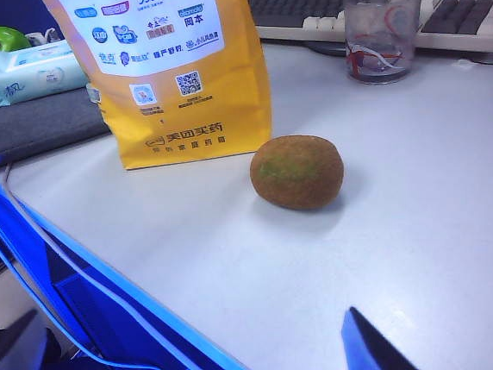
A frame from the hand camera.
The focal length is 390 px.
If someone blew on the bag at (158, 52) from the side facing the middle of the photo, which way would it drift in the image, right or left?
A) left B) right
A
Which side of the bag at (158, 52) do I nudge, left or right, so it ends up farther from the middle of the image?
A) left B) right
B
